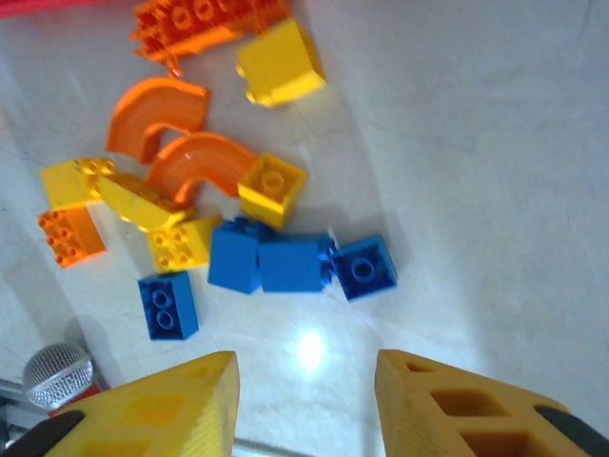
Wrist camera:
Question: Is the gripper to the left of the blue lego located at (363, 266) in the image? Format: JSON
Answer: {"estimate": true}

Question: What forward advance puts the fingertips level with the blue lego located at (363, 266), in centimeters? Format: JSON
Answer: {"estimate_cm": 12.7}

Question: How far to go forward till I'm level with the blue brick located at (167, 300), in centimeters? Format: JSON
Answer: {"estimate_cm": 15.2}

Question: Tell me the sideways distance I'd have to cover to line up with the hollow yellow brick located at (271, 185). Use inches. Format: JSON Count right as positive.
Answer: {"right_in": -0.8}

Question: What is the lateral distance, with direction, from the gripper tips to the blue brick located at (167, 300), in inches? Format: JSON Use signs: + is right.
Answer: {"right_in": -3.9}

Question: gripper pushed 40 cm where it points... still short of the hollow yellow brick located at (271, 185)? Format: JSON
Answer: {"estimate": false}

